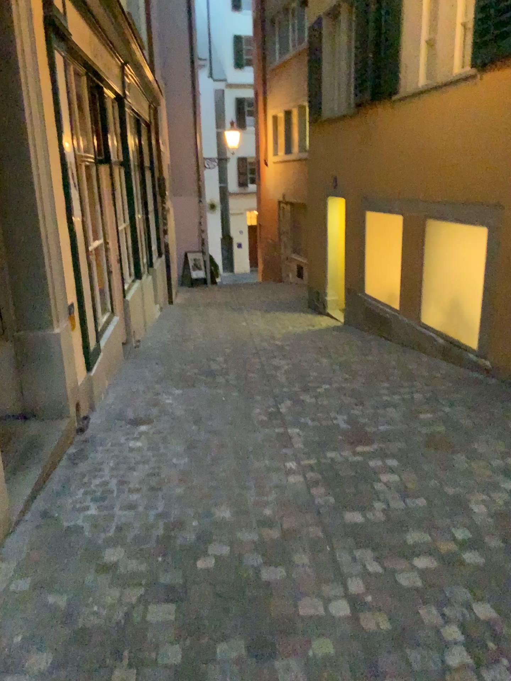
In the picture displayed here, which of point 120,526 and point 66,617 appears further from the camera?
point 120,526

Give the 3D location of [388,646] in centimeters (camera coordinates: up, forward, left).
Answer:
(-103, 185, -44)

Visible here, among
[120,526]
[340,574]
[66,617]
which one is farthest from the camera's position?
[120,526]

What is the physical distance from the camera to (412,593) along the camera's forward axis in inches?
82.3

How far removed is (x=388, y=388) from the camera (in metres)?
4.62

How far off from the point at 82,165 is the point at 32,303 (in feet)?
4.37

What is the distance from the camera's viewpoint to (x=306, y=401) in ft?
14.5

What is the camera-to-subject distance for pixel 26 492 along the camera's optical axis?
284cm

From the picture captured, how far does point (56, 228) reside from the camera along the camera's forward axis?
12.1 feet

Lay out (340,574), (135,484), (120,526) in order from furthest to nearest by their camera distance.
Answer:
(135,484), (120,526), (340,574)

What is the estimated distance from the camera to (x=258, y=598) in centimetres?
204

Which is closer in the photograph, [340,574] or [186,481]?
[340,574]

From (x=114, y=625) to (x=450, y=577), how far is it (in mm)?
1264

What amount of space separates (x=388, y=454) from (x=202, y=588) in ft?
5.41

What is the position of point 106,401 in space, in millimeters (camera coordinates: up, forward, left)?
(-538, 4414, 1159)

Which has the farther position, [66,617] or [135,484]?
[135,484]

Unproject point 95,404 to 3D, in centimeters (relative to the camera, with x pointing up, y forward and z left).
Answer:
(-56, 438, 123)

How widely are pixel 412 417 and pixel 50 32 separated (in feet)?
11.7

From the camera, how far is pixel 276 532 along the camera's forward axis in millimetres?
2469

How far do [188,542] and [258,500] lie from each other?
18.9 inches

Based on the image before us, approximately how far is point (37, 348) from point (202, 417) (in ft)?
4.07

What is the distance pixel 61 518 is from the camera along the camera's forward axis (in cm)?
261

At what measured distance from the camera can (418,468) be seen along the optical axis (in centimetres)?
319
